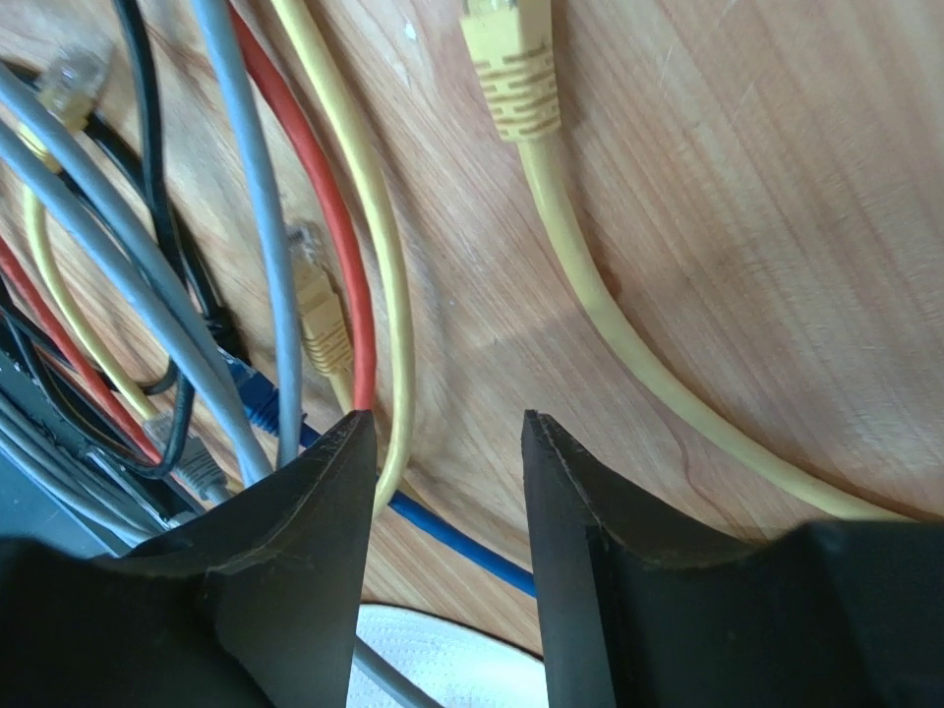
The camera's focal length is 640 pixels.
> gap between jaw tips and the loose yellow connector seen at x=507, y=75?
0.077 meters, roughly.
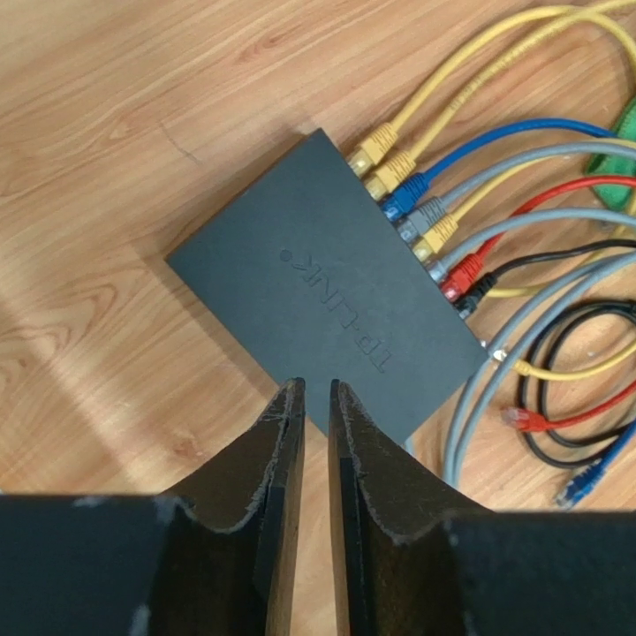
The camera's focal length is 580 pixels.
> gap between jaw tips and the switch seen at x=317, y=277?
0.152 meters, roughly.
